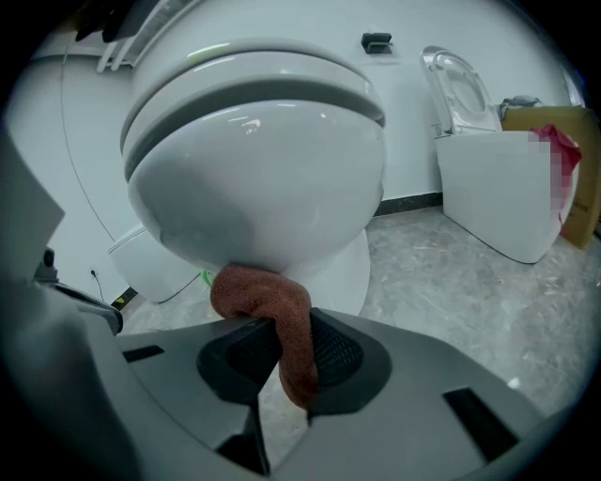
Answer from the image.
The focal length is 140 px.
Measured from the camera, the rust-brown terry cloth seen at (267, 295) is 84 mm away.
distance from pixel (369, 303) to the rust-brown terry cloth seen at (267, 295) is roughly 378 mm
Looking through the camera, pixel (387, 309) is about 320 mm away.
Judging by eye, pixel (369, 303) is 355 mm from the camera.
